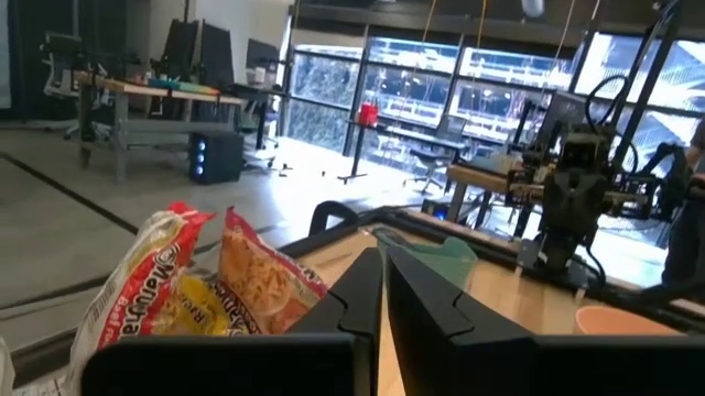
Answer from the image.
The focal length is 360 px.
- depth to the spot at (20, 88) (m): 3.78
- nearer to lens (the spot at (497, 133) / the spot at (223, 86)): spot at (223, 86)
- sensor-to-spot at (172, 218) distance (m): 0.23
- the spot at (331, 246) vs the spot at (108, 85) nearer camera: spot at (331, 246)
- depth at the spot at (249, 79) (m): 4.18
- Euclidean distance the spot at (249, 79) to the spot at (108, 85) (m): 1.52
